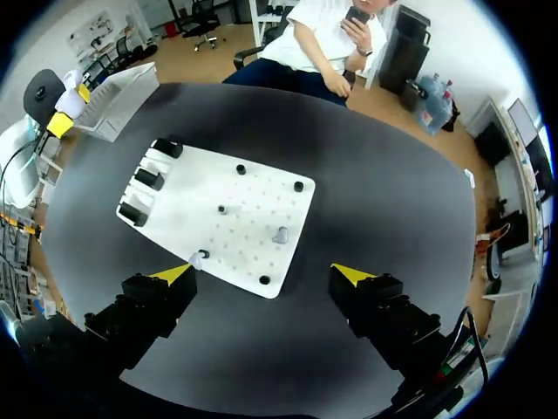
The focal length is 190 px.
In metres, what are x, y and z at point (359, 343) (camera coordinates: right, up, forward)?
(0.119, -0.184, 0.168)

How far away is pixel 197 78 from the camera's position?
157.9cm

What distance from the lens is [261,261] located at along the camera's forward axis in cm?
21.1

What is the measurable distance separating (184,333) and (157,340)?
2.34 inches

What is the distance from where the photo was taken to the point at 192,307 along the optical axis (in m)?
0.199

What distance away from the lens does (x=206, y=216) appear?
23.4 cm

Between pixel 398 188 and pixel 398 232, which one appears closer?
pixel 398 232

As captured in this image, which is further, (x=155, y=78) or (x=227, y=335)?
(x=155, y=78)

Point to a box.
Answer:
(122, 96)

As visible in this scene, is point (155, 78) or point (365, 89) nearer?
point (155, 78)

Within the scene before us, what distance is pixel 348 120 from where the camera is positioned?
0.928ft

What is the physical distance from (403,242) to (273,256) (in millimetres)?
187

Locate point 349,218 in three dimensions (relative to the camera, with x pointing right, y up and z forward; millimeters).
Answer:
(106, -20, 227)

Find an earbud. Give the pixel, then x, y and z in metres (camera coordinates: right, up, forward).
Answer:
(201, 257), at (-0.079, -0.063, 0.202)

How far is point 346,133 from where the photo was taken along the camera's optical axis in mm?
273

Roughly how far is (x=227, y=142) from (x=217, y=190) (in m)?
0.087

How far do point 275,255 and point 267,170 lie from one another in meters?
0.113

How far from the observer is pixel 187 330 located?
0.614 ft

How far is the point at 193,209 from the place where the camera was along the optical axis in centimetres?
23.8
